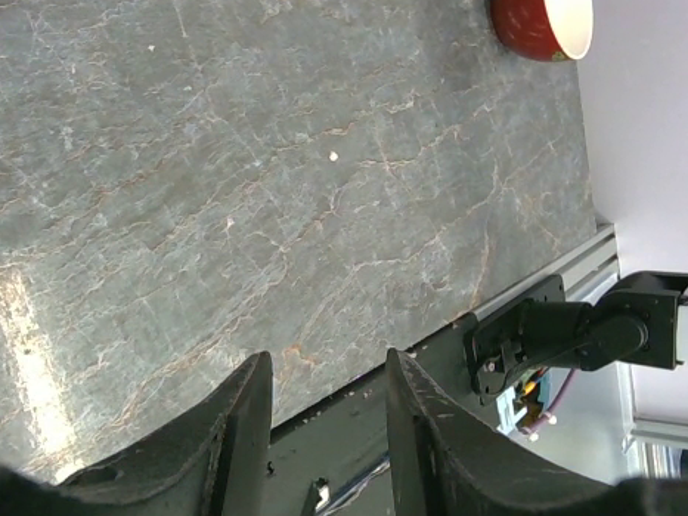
Query: Depth check: which is nearer the camera, the surface at column 458, row 450 or the counter at pixel column 148, row 157? Answer in a sentence.
Result: The surface at column 458, row 450 is closer.
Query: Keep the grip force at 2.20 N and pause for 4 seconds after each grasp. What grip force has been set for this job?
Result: The grip force is set at 2.20 N.
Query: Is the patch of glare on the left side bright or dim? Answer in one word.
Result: Bright
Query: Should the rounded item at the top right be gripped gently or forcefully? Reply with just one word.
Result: Gently
Query: Out of the surface at column 586, row 249 and the surface at column 52, row 144, which one is the farther away? Answer in a sentence.
Result: My answer is the surface at column 586, row 249.
Query: the depth at the surface at column 579, row 67 (mm)? Answer in a sentence.
Result: I'd say 743 millimetres.
Query: I want to know how far the counter at pixel column 148, row 157 is from the surface at column 458, row 450. [mm] Answer in a sentence.
Result: I get 249 millimetres.
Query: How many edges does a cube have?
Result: A cube has twelve edges.
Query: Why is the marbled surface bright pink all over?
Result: The marbled surface is actually mostly grey, with pale and brownish veins.
